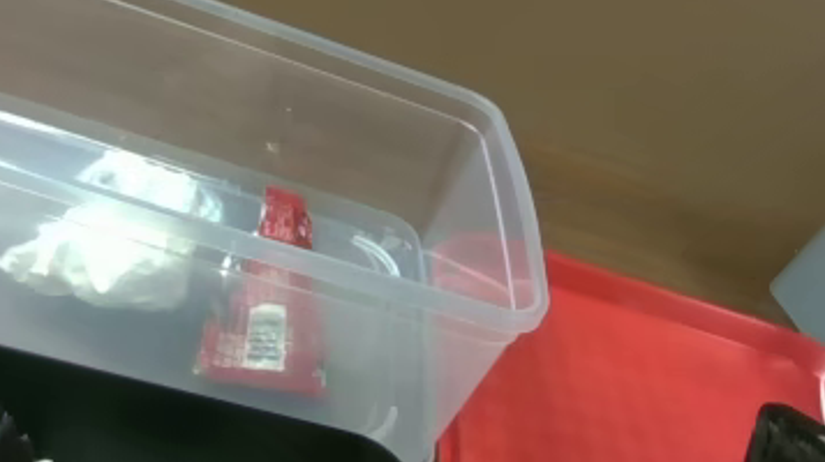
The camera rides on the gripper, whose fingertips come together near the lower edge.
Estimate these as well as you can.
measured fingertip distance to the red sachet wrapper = 174 mm
